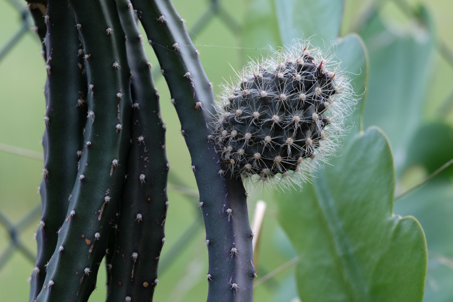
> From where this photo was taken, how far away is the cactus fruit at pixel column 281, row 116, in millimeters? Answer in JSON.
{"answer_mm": 180}
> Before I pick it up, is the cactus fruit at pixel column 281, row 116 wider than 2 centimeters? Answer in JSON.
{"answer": true}
